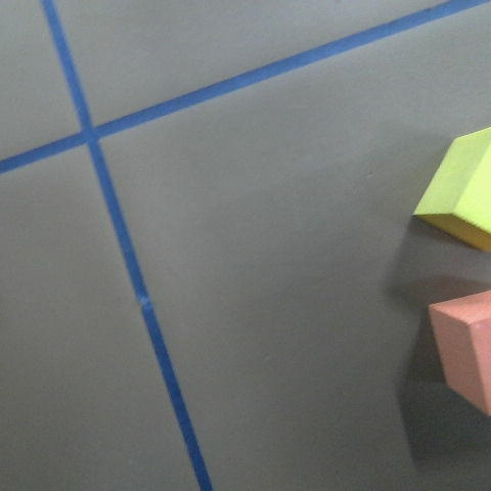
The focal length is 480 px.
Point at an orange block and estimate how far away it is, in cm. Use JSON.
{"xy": [470, 324], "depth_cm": 29.5}
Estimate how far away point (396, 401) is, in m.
0.356
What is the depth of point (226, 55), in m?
0.353
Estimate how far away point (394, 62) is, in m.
0.345
